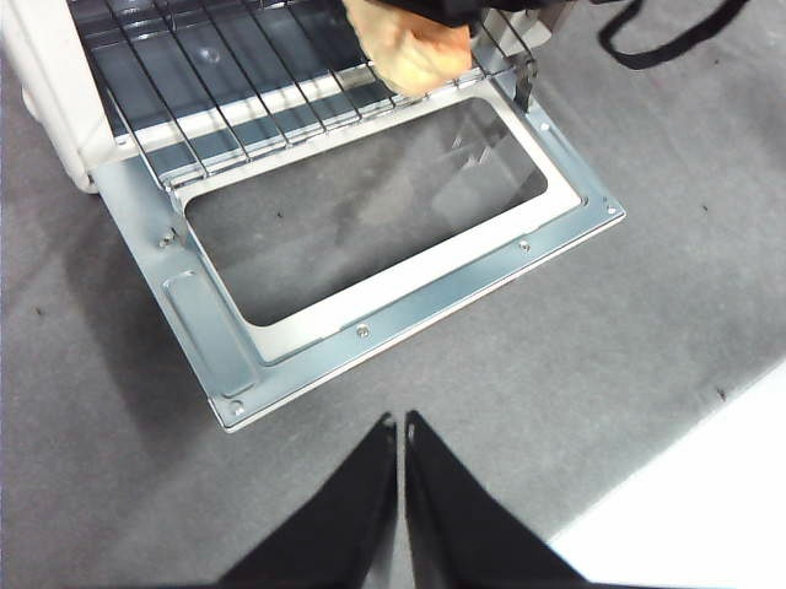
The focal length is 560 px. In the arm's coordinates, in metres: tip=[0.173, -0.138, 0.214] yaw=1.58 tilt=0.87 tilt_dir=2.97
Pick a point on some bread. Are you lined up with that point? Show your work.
Bread: pixel (413, 48)
Going straight down, the gripper lands at: (329, 512)
Gap right in the picture ~ 0.020 m
Gap up in the picture ~ 0.212 m
Picture right, in the arm's axes = (cos(yaw), sin(yaw)) = (cos(1.58), sin(1.58)) = (-0.009, 1.000)
Picture up, in the arm's axes = (-sin(yaw), cos(yaw)) = (-1.000, -0.009)
Move = gap right * picture right + gap up * picture up = 0.020 * (-0.009, 1.000) + 0.212 * (-1.000, -0.009) = (-0.212, 0.018) m
Goal = tip + move = (0.173, -0.138) + (-0.212, 0.018) = (-0.039, -0.120) m
Distance to move = sqrt((-0.212)**2 + 0.018**2) = 0.213 m
Lined up (within 0.02 m)? 0.213 >= 0.02, so no
